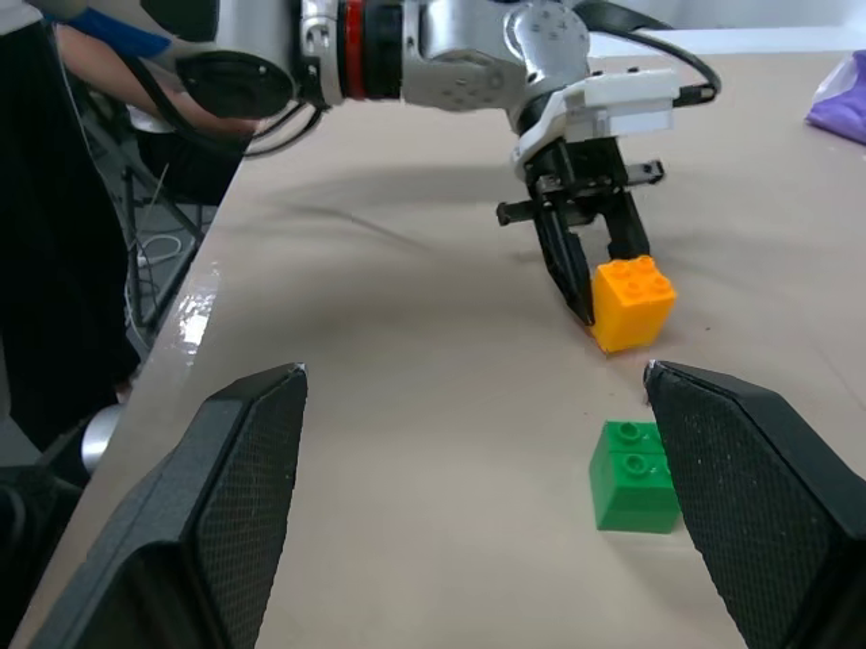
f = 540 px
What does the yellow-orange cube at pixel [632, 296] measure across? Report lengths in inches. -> 1.5 in.
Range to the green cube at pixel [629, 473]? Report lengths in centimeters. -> 19.9 cm.
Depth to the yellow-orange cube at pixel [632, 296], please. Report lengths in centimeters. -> 26.4 cm.
